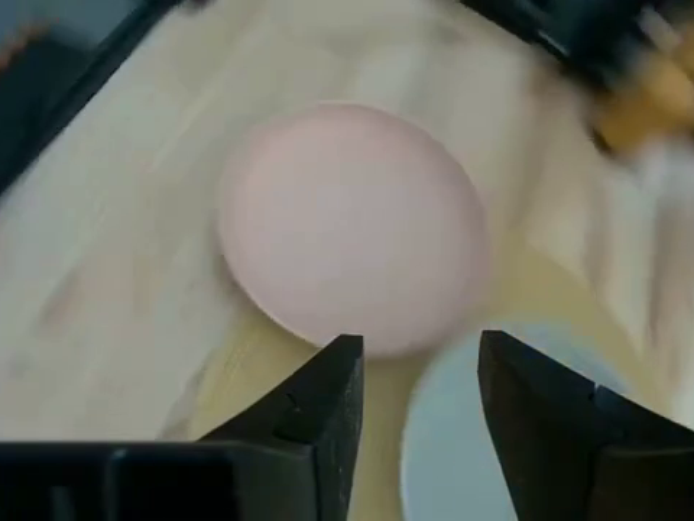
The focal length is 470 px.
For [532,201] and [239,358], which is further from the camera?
[532,201]

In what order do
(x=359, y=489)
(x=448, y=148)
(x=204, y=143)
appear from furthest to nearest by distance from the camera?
(x=448, y=148), (x=204, y=143), (x=359, y=489)

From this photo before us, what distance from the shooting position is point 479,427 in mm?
317

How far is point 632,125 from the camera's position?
1.392 ft

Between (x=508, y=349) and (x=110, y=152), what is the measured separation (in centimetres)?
32.1

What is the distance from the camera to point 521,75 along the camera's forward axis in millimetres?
461

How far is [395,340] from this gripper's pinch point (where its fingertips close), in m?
0.223

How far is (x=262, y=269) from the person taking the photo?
0.325m

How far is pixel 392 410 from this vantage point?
31.0cm

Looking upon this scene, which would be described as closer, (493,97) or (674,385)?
(674,385)

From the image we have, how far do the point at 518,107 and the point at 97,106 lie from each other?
35.9 cm

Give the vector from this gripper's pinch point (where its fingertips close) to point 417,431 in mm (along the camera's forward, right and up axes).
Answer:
(196, 28, -93)

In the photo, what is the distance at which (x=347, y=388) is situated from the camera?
0.078 metres

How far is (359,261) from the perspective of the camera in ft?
1.121

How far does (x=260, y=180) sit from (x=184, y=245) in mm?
73

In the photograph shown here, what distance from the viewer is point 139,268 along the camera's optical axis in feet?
1.008

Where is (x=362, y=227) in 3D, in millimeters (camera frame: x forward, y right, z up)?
(350, 12, 24)

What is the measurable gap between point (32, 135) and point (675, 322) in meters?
0.526

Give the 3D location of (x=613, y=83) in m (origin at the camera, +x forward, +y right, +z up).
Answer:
(0.433, 0.258, 0.172)

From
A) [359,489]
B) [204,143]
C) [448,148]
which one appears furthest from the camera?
[448,148]

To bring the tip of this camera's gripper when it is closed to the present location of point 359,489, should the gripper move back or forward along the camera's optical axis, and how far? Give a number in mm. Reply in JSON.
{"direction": "forward", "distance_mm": 180}

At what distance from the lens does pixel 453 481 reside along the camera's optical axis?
0.981ft

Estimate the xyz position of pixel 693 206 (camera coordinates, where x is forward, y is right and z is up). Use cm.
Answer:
(45.8, 36.0, 5.7)

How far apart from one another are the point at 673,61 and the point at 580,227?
15.4 cm

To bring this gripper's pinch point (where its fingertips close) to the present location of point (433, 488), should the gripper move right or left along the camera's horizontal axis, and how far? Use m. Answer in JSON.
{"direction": "right", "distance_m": 0.036}

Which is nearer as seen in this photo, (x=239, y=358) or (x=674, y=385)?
(x=239, y=358)

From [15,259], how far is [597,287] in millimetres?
427
